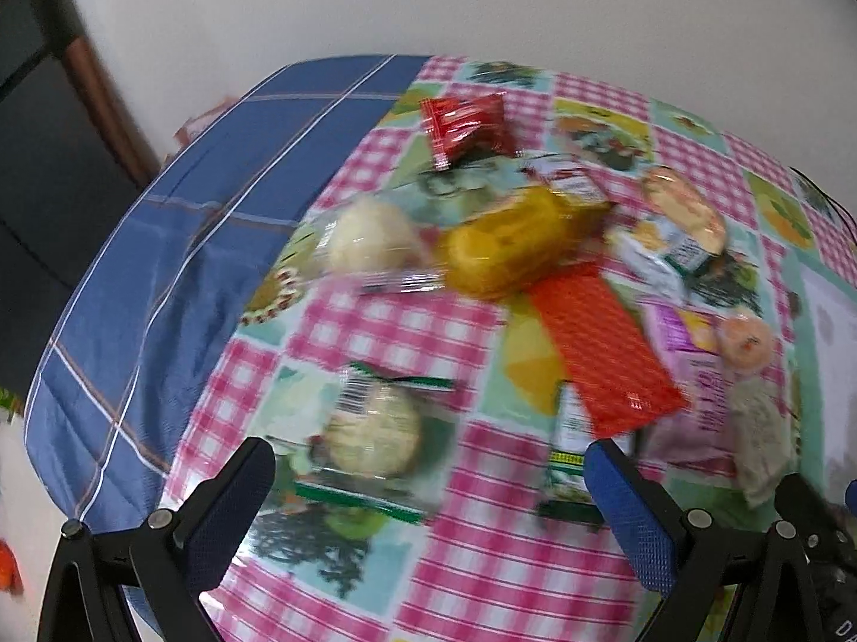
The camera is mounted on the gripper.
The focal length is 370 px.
(1) If you stood in front of the camera, facing it, which way, left or right, would you turn your head to look straight at the red packet at (622,383)?
Solution: left
(2) The gripper is over the red packet at (622,383) and must go to the round pastry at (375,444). Which way across the image should it move, left or right?
Solution: left
